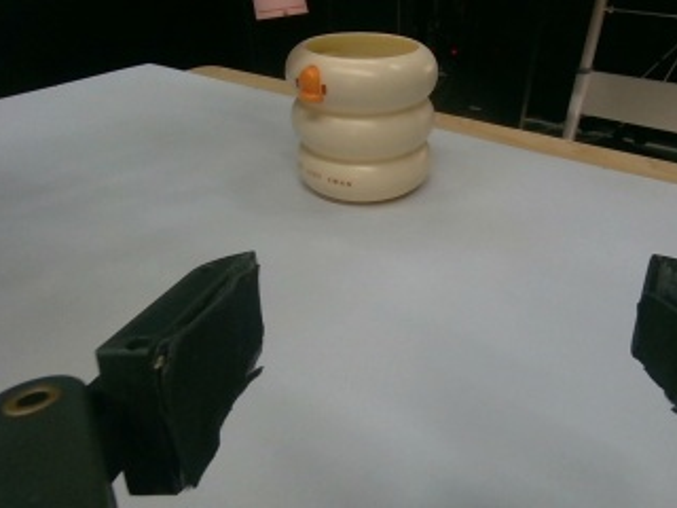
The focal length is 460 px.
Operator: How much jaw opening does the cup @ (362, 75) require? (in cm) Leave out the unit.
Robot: 9.4
